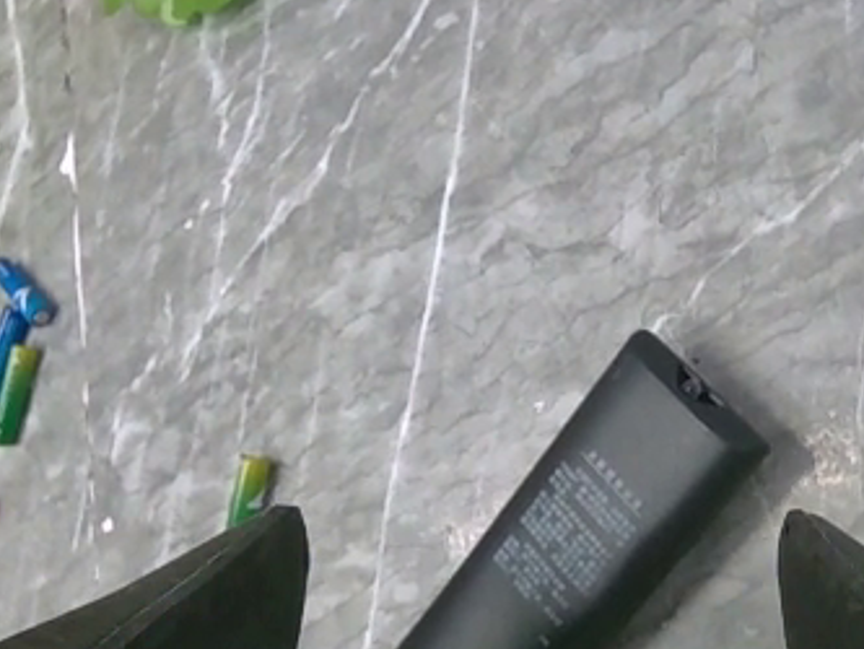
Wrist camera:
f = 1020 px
How much does the wrist need to advance for the fingertips to be even with the green battery near <27, 359>, in millimeters? A rough figure will do. Return JSON. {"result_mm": 207}
Which way is the green battery near <27, 359> from the fingertips, left or right, and how far, in millimeters? A rough figure will do. Return JSON. Use signs: + is left. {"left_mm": 228}
